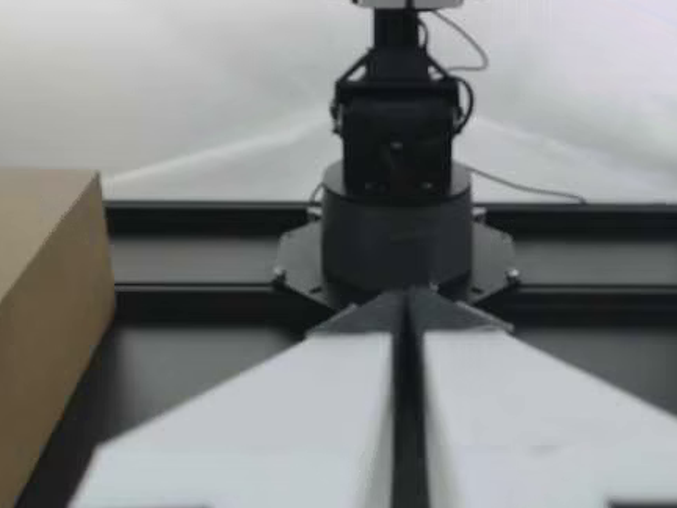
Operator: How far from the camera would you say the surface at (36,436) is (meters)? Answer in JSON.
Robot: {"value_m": 0.641}
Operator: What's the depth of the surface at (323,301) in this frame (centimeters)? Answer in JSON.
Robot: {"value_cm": 78.0}
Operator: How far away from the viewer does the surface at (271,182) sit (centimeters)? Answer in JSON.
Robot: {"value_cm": 106.5}
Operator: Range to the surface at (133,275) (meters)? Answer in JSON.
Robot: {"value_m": 0.873}
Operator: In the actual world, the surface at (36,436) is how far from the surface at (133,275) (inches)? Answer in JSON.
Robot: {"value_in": 9.9}
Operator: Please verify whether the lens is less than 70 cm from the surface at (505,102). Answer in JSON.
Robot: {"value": false}
